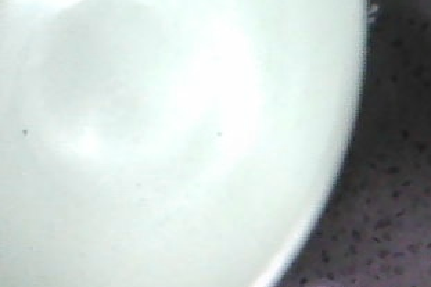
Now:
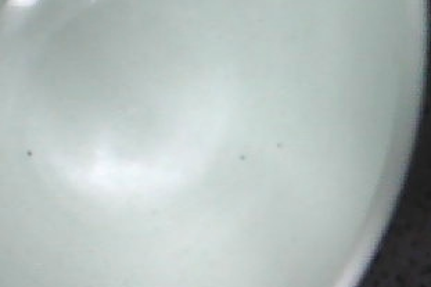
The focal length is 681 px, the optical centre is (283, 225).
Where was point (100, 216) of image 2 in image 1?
[84, 182]
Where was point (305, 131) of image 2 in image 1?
[265, 97]
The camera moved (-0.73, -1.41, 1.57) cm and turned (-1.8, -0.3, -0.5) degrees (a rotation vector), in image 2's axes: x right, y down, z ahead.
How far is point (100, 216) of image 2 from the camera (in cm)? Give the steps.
In image 1: (84, 182)
Lens distortion: small
Corrected for the turn = (84, 182) rotated by (1.8, 0.3, 0.5) degrees = (88, 159)
Disparity in y = 159 - 216 = -57 px
Pixels from centre = 159 - 225 = -66 px
Depth = (focal length * move down - pixels from centre * move ahead) / disparity = (681 * (-1.41) - (-66) * 1.57) / (-57) = (-960.21 - (-103.62)) / (-57) = -856.59 / (-57) = 15.0 cm
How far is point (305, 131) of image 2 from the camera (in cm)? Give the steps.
In image 1: (265, 97)
Lens distortion: small
Corrected for the turn = (265, 97) rotated by (1.8, 0.3, 0.5) degrees = (270, 75)
Disparity in y = 75 - 131 = -56 px
Pixels from centre = 75 - 225 = -150 px
Depth = (focal length * move down - pixels from centre * move ahead) / disparity = (681 * (-1.41) - (-150) * 1.57) / (-56) = (-960.21 - (-235.5)) / (-56) = -724.71 / (-56) = 12.9 cm
